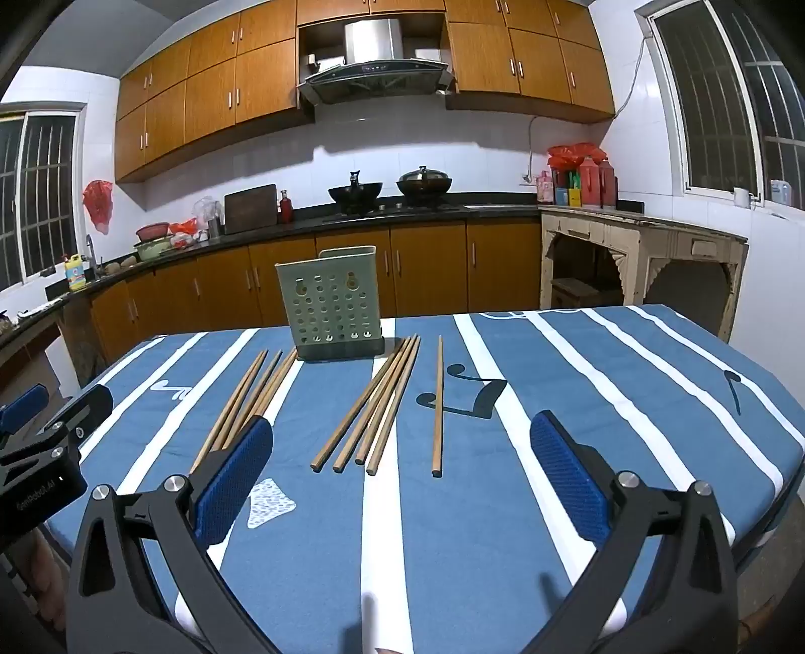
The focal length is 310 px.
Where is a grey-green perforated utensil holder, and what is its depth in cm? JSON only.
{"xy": [331, 301], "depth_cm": 40.2}
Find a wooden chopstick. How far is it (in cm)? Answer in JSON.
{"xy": [325, 453], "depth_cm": 25.8}
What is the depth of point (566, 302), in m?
1.271
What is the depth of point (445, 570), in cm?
15.1
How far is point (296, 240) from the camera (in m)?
1.476
